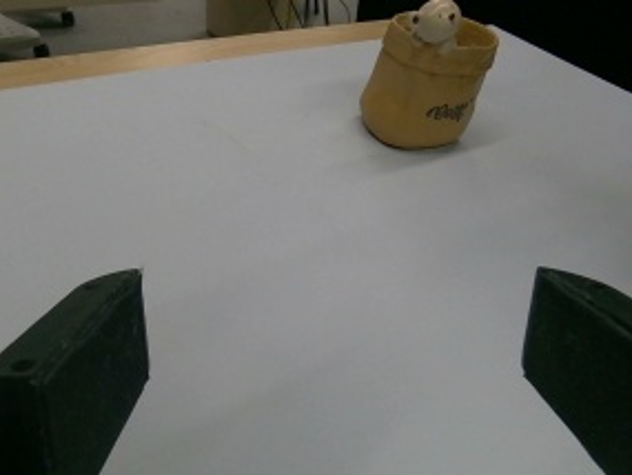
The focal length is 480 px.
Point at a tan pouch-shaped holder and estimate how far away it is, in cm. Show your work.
Location: (424, 83)
Edges: (377, 62), (476, 100)
Span in pixels = sqrt((476 - 377)^2 + (100 - 62)^2) = 106 px
Actual span: about 7.7 cm
Depth = focal length * actual span / span in pixels = 480 * 7.7 / 106 = 34.9 cm
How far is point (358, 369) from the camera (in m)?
0.221
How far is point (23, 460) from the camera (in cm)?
6.4
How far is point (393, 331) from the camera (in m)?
0.238
